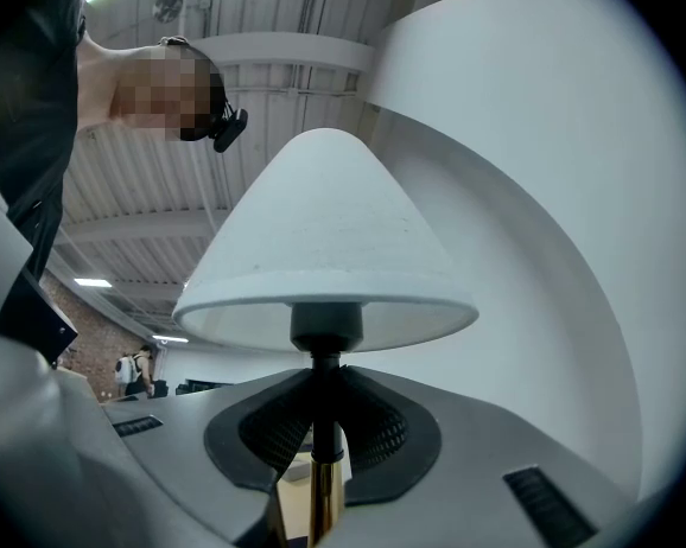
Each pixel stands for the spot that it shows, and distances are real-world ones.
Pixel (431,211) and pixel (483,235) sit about 0.34 m from each other.
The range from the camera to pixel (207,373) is 4.77 m.
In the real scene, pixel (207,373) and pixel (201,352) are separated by 0.79 m, point to point.
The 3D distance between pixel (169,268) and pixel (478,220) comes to 4.29 m.
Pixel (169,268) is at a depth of 2.55 m.
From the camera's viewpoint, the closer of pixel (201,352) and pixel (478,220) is pixel (478,220).
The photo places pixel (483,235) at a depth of 0.59 m.
